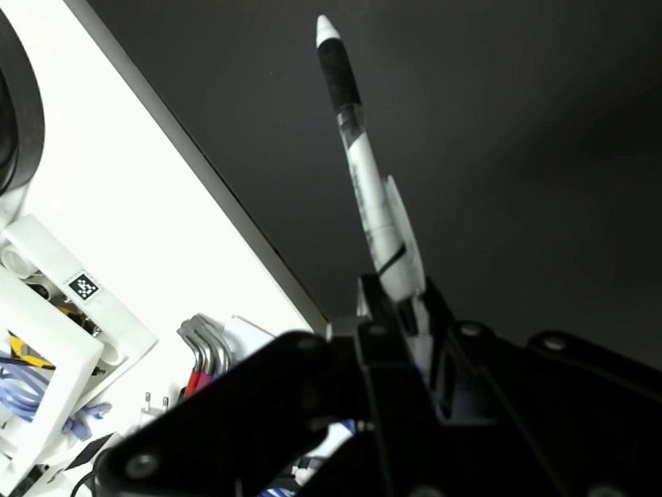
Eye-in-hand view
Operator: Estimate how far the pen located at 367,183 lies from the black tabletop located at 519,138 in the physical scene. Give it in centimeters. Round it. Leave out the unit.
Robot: 14
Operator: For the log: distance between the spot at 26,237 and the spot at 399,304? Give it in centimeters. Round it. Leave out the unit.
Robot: 40
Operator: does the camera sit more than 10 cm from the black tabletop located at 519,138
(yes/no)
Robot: yes
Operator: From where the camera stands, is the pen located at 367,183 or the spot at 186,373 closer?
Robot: pen located at 367,183
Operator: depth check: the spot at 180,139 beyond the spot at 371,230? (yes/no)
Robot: yes
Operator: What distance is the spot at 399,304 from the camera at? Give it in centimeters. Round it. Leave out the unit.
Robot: 15
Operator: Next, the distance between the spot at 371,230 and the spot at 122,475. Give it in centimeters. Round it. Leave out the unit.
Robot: 10
